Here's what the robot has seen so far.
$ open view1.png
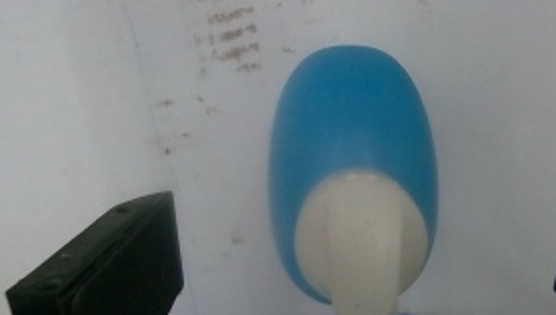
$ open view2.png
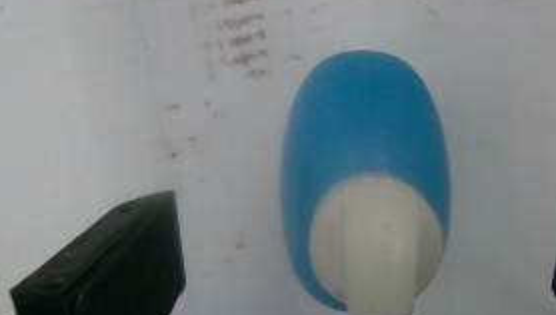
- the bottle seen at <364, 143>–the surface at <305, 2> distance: 18.2 centimetres
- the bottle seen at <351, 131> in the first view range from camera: 12.9 centimetres
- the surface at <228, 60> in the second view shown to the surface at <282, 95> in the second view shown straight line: 4.1 centimetres
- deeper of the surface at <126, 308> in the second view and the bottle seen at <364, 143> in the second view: the bottle seen at <364, 143> in the second view
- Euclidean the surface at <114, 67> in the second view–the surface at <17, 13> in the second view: 6.8 centimetres
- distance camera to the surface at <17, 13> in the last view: 29.8 centimetres
